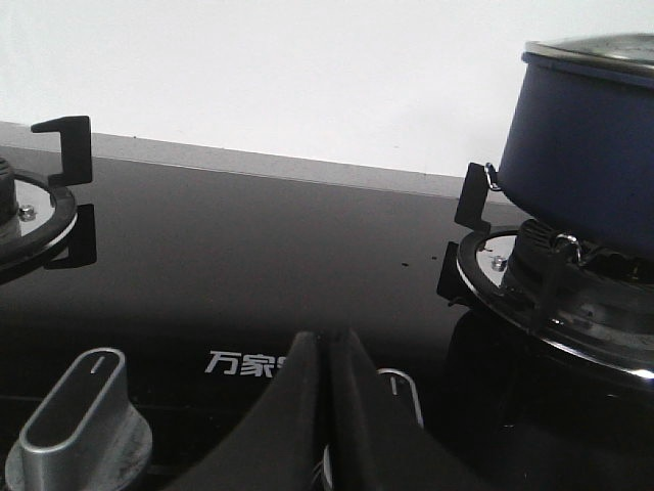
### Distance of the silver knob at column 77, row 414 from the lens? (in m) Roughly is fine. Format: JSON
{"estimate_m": 0.14}

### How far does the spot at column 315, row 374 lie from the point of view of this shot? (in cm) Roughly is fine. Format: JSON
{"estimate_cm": 9}

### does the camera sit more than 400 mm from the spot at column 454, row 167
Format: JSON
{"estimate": true}

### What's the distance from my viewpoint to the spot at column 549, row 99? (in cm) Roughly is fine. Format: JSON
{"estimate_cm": 27}

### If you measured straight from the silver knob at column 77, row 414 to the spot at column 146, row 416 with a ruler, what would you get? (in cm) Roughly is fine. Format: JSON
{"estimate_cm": 7}

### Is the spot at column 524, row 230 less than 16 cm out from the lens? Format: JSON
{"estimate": false}

